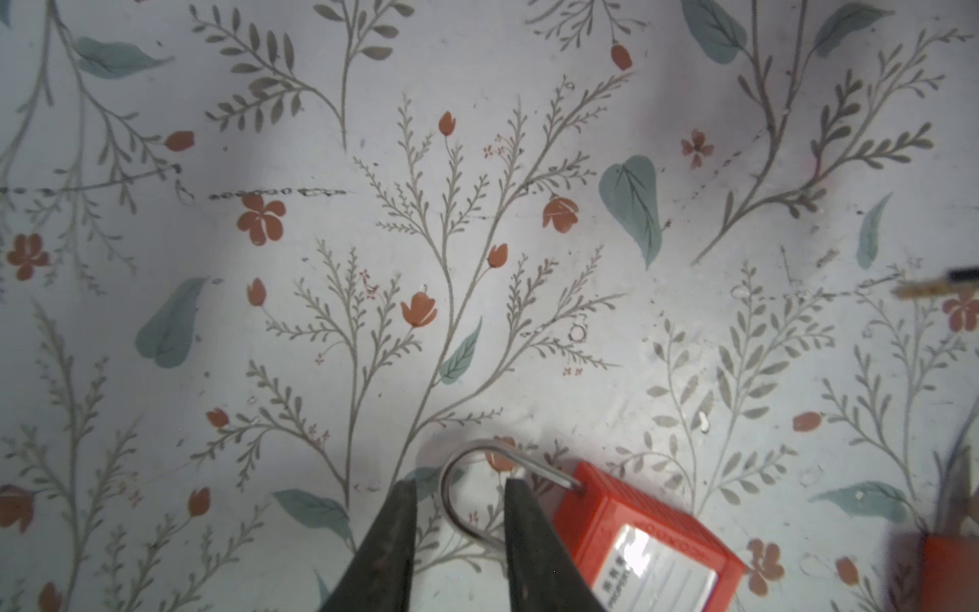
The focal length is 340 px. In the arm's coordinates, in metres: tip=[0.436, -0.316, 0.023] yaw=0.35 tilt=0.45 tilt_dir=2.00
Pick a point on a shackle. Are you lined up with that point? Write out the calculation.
Shackle: at (447, 477)
Where the gripper would land: (459, 462)
Error right in the picture: about -0.005 m
Error up in the picture: about -0.005 m
Picture right, in the arm's axes = (cos(yaw), sin(yaw)) = (cos(0.35), sin(0.35)) = (0.939, 0.343)
Picture up, in the arm's axes = (-sin(yaw), cos(yaw)) = (-0.343, 0.939)
Move = error right * picture right + error up * picture up = -0.005 * (0.939, 0.343) + (-0.005) * (-0.343, 0.939) = (-0.003, -0.006) m
Goal = tip + move = (0.436, -0.316) + (-0.003, -0.006) = (0.433, -0.322) m
Length of the move = sqrt((-0.003)^2 + (-0.006)^2) = 0.007 m
Lined up (within 0.02 m)? 0.007 < 0.02, so yes
